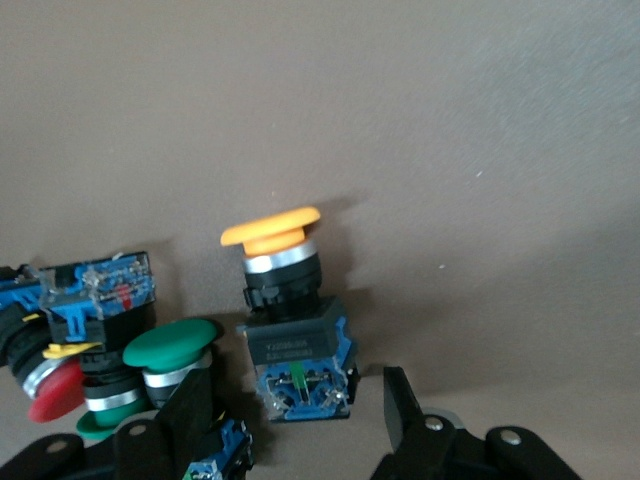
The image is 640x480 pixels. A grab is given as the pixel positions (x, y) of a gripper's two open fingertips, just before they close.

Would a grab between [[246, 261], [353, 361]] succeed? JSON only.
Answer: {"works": false, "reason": "too_narrow"}

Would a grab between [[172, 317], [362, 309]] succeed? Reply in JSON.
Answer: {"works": false, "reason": "blocked"}

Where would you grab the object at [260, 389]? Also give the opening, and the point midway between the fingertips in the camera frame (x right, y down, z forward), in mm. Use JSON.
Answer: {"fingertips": [[235, 322], [368, 296]], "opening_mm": 61, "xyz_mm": [-10, 29, 162]}

